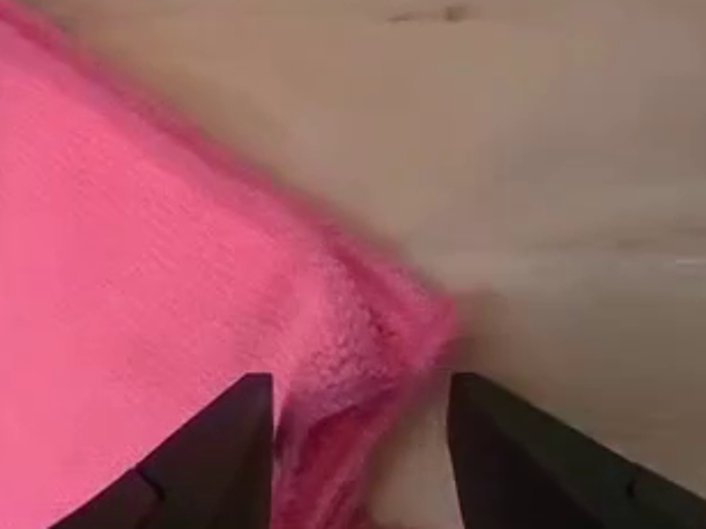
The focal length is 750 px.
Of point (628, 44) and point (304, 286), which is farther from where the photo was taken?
point (304, 286)

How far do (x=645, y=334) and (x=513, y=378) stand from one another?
0.020m

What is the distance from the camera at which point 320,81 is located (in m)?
0.124

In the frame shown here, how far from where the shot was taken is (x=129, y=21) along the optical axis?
0.485ft

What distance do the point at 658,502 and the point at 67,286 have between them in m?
0.124

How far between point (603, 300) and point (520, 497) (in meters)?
0.033

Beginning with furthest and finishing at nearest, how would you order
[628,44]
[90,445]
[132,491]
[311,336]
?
[90,445], [311,336], [628,44], [132,491]

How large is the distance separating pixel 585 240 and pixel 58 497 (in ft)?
0.423

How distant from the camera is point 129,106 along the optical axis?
0.144m

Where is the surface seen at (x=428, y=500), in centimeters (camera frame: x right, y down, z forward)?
(1.2, 3.8, 12.0)

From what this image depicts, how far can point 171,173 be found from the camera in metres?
0.135

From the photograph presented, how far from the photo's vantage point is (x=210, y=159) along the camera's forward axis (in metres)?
0.135

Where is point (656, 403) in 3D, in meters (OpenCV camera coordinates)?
(0.040, 0.018, 0.100)

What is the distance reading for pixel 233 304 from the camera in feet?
0.429

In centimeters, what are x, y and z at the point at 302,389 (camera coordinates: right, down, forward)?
(-0.8, 2.0, 12.0)

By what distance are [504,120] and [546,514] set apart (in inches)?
2.18

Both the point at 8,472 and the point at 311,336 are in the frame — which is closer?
the point at 311,336

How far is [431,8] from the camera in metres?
0.112

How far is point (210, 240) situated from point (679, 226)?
2.97 inches

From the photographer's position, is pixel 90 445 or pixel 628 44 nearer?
pixel 628 44

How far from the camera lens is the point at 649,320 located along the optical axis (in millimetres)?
99

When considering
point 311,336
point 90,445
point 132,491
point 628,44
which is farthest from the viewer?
point 90,445

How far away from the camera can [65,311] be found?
0.511ft
